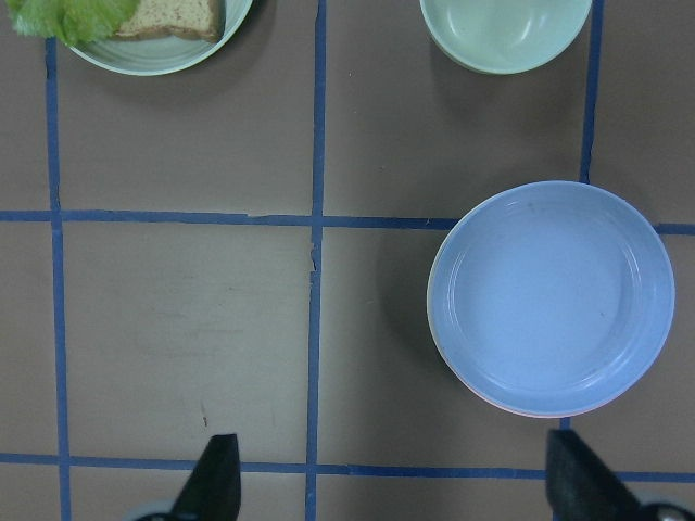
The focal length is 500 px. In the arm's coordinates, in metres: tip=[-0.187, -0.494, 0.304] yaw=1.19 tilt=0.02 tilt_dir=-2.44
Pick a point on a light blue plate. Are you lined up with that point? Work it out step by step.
Light blue plate: at (551, 290)
Where the gripper would land: (368, 290)
Error right in the picture ~ 0.168 m
Error up in the picture ~ 0.000 m
Picture right, in the arm's axes = (cos(yaw), sin(yaw)) = (cos(1.19), sin(1.19)) = (0.372, 0.928)
Picture up, in the arm's axes = (-sin(yaw), cos(yaw)) = (-0.928, 0.372)
Move = error right * picture right + error up * picture up = 0.168 * (0.372, 0.928) + 0.000 * (-0.928, 0.372) = (0.062, 0.156) m
Goal = tip + move = (-0.187, -0.494) + (0.062, 0.156) = (-0.125, -0.338) m
Distance to move = sqrt(0.062**2 + 0.156**2) = 0.168 m
Lined up (within 0.02 m)? 0.168 >= 0.02, so no
